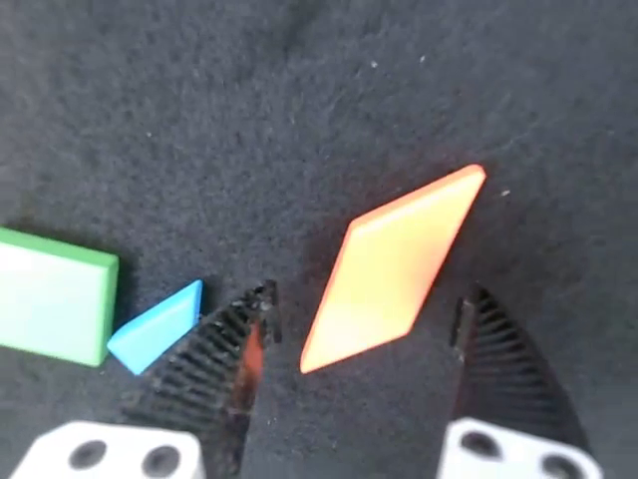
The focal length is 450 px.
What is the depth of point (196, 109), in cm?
11.4
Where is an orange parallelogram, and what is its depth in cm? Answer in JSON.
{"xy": [394, 264], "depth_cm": 12.6}
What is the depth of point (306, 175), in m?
0.121
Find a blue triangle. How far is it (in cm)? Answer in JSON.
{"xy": [159, 325], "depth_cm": 13.3}
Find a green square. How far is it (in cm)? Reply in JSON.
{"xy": [50, 295], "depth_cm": 12.8}
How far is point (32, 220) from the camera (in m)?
0.129
